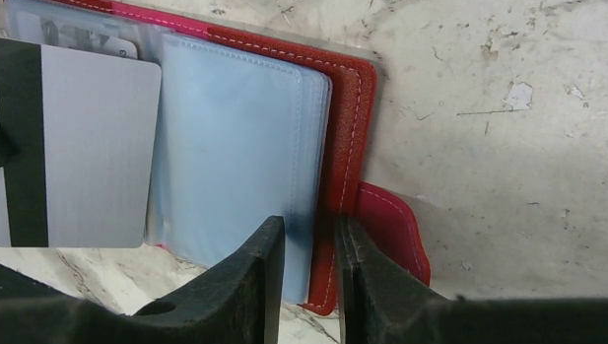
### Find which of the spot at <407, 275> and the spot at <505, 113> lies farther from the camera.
spot at <505, 113>

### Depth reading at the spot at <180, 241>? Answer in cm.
18.1

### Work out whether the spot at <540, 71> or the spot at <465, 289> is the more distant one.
spot at <465, 289>

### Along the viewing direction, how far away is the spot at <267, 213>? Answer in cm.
15.5

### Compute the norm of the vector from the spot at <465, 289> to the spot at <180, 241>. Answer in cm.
11.4

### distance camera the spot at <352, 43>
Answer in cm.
12.7

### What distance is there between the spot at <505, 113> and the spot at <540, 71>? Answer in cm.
1.4

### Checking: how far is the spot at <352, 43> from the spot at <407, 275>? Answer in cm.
7.1

